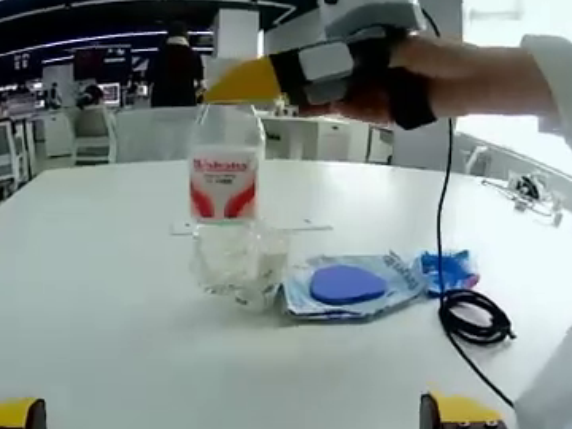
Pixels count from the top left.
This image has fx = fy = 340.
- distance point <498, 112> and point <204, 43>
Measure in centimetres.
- 651.3 centimetres
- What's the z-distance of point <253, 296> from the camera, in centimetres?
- 35.5 centimetres
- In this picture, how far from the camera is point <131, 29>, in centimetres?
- 498.1 centimetres
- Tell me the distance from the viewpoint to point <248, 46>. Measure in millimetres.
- 5565 millimetres
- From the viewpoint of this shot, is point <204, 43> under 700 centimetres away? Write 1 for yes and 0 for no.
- 1
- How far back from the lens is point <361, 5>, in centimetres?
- 21.1 centimetres
